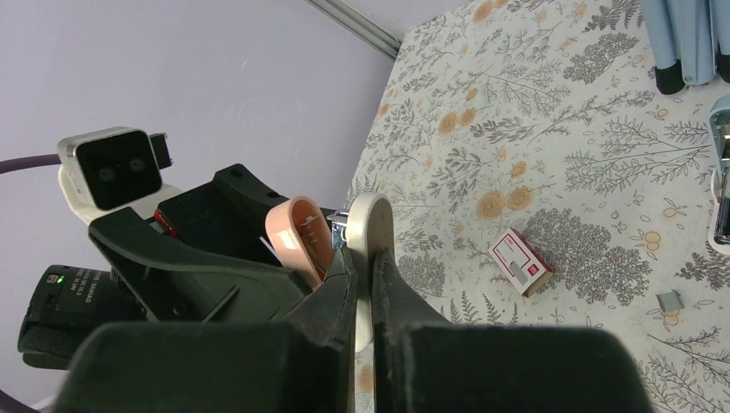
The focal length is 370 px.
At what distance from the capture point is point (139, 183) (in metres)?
0.231

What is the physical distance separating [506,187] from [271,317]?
0.365 m

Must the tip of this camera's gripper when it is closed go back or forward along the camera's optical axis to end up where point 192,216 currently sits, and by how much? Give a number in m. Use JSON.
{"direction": "forward", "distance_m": 0.063}

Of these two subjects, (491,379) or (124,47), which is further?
(124,47)

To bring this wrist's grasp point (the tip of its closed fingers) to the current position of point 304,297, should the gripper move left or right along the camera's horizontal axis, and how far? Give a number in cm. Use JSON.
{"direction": "left", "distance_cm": 2.4}

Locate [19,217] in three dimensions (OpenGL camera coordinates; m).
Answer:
(-0.529, -0.010, -0.558)

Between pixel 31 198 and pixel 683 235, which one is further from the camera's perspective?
pixel 31 198

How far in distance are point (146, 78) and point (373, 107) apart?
45.3 centimetres

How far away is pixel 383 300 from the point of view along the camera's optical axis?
0.299 ft

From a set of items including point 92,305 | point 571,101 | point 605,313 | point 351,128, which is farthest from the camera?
point 351,128

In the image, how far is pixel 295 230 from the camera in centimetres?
15.5

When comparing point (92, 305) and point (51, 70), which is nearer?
point (92, 305)

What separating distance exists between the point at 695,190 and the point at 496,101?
270 millimetres

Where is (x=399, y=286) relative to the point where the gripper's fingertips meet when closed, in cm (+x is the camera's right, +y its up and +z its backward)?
(0.9, -0.2, 4.9)

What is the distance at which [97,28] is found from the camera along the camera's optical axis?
1.917ft

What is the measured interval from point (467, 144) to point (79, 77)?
0.609 metres

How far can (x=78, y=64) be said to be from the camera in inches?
22.71

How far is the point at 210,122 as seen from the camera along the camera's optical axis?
68.5 cm

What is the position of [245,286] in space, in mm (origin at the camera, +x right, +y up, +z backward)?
(-53, -33, -159)

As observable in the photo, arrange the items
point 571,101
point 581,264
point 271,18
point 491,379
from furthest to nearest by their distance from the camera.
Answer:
point 271,18
point 571,101
point 581,264
point 491,379

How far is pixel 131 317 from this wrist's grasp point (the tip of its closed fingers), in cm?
18.8

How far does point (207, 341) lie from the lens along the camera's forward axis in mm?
33

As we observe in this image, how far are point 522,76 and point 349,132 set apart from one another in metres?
0.424

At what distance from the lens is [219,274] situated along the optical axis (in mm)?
166

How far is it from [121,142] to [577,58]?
462mm

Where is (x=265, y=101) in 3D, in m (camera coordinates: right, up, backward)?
(-0.203, 0.216, -0.733)

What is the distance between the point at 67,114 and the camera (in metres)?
0.575
